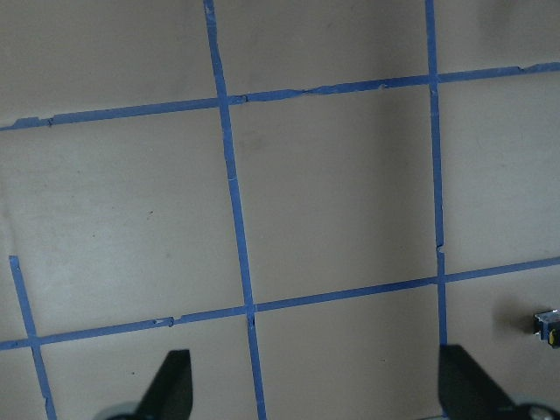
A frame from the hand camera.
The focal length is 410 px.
| the spot at pixel (338, 47) distance from viewpoint | 44.4 centimetres. |
| the spot at pixel (459, 99) depth value | 47.0 centimetres. |
| the spot at pixel (397, 267) depth value | 49.8 centimetres. |
| distance from camera to the spot at pixel (430, 298) | 51.0 centimetres. |
| spatial distance the spot at pixel (338, 47) to the spot at pixel (459, 99) | 15.4 centimetres. |
| distance camera to the spot at pixel (420, 92) | 46.3 centimetres. |
